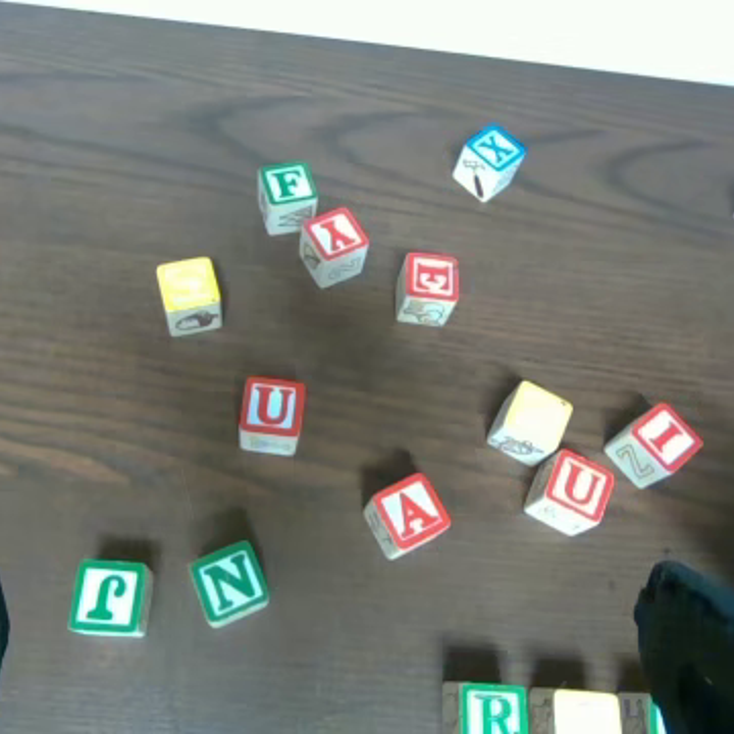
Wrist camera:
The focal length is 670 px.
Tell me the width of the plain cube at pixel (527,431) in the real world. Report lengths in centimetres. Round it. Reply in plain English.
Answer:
To fit around the plain cube at pixel (527,431), the fingers should spread 3 centimetres.
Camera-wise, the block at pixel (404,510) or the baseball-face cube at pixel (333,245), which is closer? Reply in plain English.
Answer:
The nearer to the camera, of the block at pixel (404,510) and the baseball-face cube at pixel (333,245), is the block.
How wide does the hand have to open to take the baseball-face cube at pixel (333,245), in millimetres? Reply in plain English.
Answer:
The true width of the baseball-face cube at pixel (333,245) is 40 millimetres.
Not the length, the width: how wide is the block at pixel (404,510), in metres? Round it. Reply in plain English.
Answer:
From the image, the width of the block at pixel (404,510) is estimated at 0.04 metres.
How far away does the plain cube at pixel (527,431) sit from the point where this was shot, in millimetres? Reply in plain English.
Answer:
The plain cube at pixel (527,431) has a depth from the camera of 345 millimetres.
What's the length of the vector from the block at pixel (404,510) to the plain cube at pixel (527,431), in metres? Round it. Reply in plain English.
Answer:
The 3D distance between the block at pixel (404,510) and the plain cube at pixel (527,431) comes to 0.08 metres.
